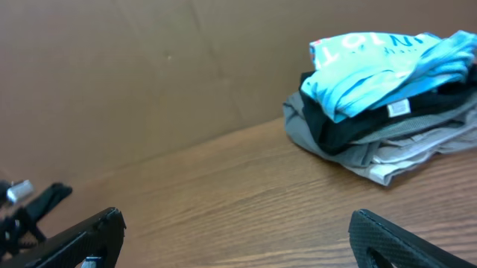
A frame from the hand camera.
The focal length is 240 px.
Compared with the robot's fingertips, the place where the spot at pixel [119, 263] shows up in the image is lower.
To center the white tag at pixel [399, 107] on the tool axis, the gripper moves 21.2cm right and 2.9cm down.
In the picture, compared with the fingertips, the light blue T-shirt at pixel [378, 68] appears higher.
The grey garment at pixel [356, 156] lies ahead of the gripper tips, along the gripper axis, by 22.8cm.
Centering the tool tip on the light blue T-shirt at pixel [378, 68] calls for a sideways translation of 19.8cm right.
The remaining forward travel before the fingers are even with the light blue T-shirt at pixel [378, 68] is 27.6cm.
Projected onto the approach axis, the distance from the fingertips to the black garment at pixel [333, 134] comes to 24.6cm.
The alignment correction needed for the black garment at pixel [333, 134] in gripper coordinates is 13.9cm right and 7.5cm down.
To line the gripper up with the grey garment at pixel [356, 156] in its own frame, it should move 17.0cm right and 10.2cm down.
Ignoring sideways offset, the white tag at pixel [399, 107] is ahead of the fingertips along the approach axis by 22.9cm.
